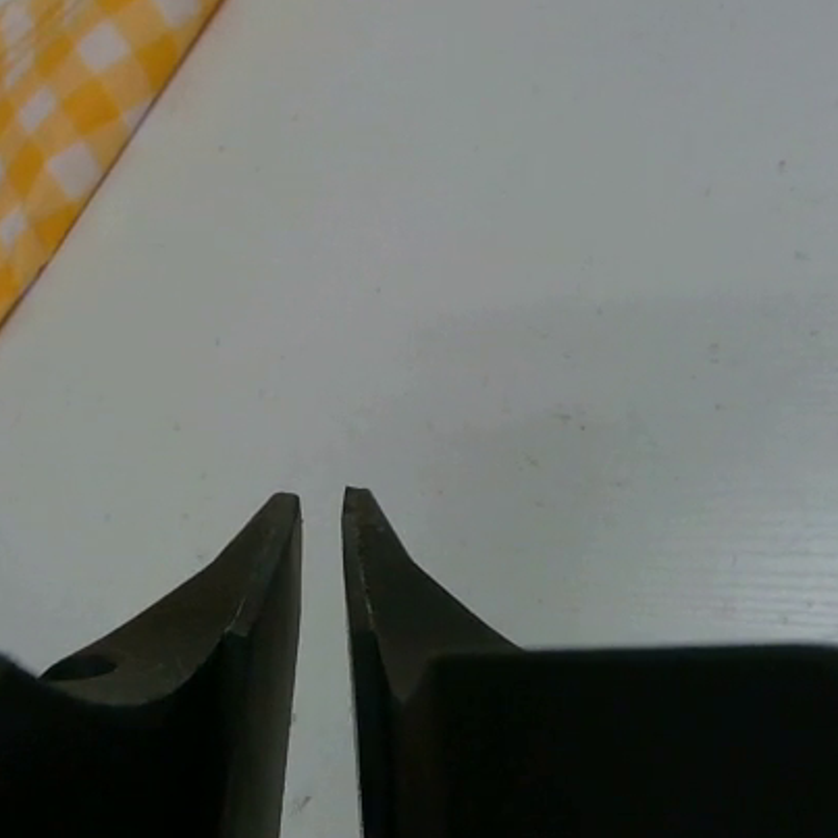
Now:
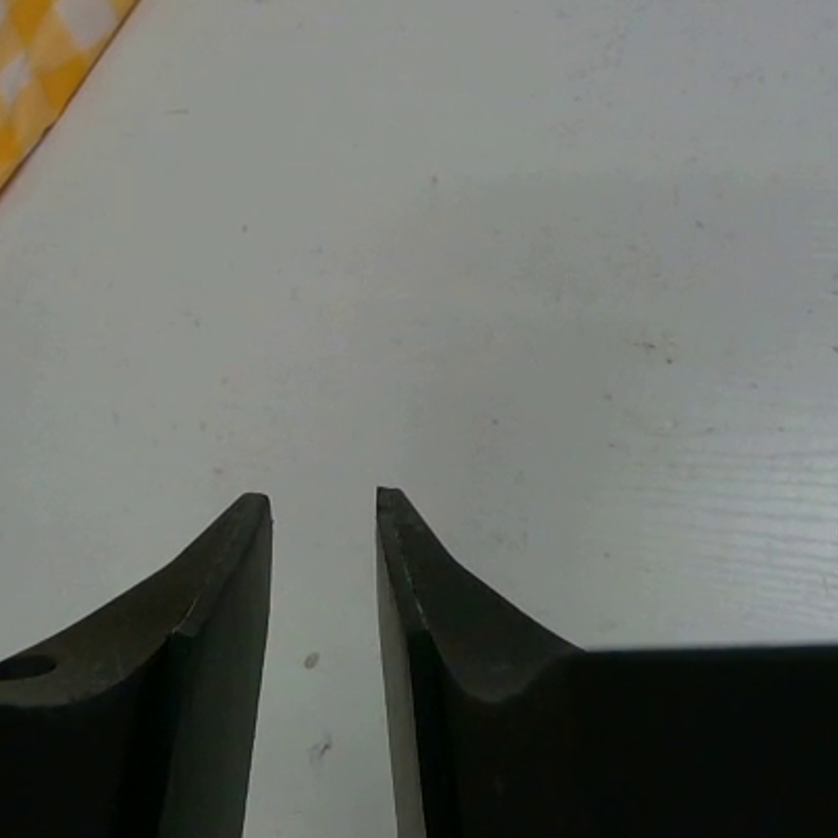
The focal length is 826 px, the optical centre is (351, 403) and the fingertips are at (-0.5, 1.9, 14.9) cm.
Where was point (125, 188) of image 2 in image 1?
[112, 314]
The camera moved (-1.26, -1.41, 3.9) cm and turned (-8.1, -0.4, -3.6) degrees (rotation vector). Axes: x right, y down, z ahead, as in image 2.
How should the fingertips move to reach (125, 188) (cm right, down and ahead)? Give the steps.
Match in image 1: (112, 314)
Lens distortion: small, but the shift is too small to rely on once the turn is undone
Estimated depth ~ 36.6 cm
Right of the camera = (x - centre x) * depth / focal length = (125 - 351) * 36.6 / 826 = -10.0 cm
Down from the camera = (y - centre y) * depth / focal length = (188 - 403) * 36.6 / 826 = -9.5 cm
Offset = (right, down, depth) - fingertips = (-10.0, -9.5, 36.6) - (-0.5, 1.9, 14.9) = (-9.5, -11.4, 21.7) cm
Between the fingers? no
